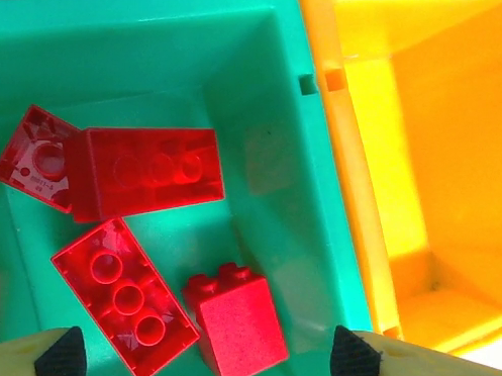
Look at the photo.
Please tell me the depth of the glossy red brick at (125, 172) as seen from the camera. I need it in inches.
5.6 inches.
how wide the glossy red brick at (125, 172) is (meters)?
0.031 meters.
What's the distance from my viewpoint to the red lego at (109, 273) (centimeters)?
15.9 centimeters.
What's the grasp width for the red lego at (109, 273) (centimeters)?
3.0 centimeters.
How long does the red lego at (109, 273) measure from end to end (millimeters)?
63 millimeters.
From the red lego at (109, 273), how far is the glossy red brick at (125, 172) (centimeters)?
4.4 centimeters.
